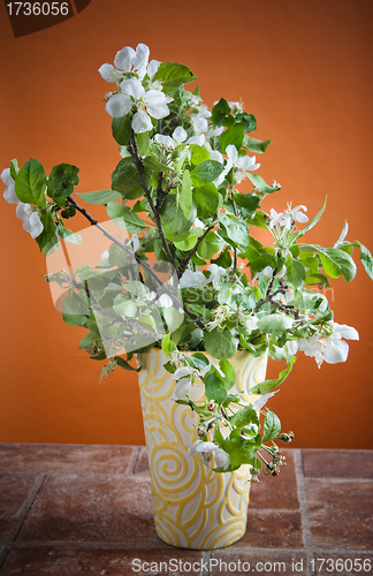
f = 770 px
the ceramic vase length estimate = 0.199 m
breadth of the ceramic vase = 0.097 m
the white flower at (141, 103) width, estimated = 0.044 m
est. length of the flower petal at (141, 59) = 0.025 m
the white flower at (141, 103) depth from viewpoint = 0.576 m
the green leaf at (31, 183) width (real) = 0.025 m
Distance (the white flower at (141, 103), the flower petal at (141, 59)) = 0.031 m
